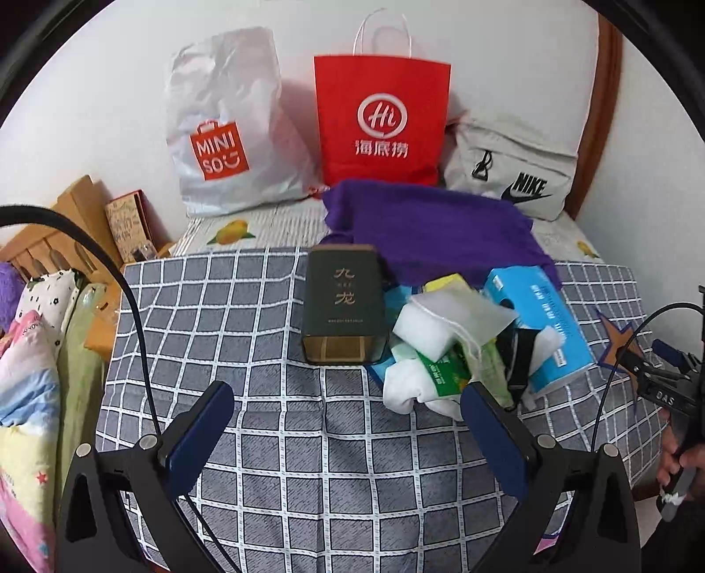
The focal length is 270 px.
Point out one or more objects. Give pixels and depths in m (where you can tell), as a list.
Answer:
- blue tissue pack [540,322]: 0.240 m
- beige Nike bag [511,172]: 0.407 m
- purple towel [432,225]: 0.424 m
- grey checked cloth [247,318]: 0.313 m
- white mesh pouch [477,312]
- dark green tin [344,304]: 0.251 m

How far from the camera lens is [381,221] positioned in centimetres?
42.6

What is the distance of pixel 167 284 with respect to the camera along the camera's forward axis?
0.338 m

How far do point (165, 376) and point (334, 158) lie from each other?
456 millimetres

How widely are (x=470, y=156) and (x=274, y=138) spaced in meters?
0.358

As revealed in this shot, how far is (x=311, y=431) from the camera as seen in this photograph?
0.227 metres

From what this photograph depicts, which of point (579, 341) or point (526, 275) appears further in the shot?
point (526, 275)

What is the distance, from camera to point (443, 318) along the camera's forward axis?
0.696 ft

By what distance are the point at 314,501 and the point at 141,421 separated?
210mm

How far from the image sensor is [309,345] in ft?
0.811

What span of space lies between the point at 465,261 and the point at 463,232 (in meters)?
0.075

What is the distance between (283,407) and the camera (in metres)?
0.246

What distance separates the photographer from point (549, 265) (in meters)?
0.325

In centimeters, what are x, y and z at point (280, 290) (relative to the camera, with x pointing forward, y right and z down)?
(33.1, -8.5, -2.0)

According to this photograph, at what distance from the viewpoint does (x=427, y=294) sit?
240 mm

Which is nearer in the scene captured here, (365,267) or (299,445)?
(299,445)

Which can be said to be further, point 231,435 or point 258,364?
point 258,364

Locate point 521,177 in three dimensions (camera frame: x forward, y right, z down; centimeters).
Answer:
(40.9, 34.2, -25.4)
